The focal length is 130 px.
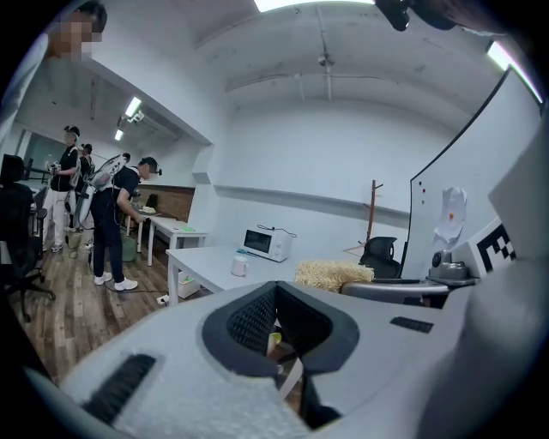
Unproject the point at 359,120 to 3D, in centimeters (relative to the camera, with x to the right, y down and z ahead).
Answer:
(112.5, -128.7, 128.1)

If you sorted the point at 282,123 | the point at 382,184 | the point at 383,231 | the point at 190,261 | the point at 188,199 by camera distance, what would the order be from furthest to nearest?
1. the point at 188,199
2. the point at 282,123
3. the point at 383,231
4. the point at 382,184
5. the point at 190,261

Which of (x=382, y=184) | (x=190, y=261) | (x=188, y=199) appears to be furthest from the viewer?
(x=188, y=199)

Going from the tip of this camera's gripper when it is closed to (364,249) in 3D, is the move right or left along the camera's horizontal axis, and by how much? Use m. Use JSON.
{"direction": "right", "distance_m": 0.712}

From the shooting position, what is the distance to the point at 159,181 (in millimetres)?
2755

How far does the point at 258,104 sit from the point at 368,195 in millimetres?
2307

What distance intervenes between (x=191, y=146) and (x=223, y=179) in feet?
5.387

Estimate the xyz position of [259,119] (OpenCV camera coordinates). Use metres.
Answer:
(-0.243, -1.593, 1.793)

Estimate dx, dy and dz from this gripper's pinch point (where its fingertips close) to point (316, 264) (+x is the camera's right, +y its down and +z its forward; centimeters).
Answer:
(4.0, 0.0, 2.9)

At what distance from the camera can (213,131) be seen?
5.646 ft

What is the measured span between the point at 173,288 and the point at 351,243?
1684mm

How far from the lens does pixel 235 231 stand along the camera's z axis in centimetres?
182.4

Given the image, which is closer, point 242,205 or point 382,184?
point 382,184

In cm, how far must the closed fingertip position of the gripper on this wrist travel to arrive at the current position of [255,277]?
66.7

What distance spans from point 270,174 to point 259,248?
0.941 meters

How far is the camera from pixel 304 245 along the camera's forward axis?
1473 millimetres

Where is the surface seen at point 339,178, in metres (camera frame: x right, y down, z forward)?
(0.713, -0.431, 1.308)

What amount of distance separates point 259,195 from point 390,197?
5.237 ft

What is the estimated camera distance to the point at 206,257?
2.643ft

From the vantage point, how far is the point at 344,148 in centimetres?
132.1

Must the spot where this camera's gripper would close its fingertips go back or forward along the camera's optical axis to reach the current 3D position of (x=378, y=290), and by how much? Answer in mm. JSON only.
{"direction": "back", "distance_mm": 23}

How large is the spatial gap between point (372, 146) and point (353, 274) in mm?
1793

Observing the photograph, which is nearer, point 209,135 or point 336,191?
point 336,191

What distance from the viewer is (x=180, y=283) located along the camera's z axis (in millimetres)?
1168

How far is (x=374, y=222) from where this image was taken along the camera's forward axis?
1238mm

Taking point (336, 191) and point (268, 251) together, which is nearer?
point (268, 251)

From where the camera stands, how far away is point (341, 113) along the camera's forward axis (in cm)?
137.0
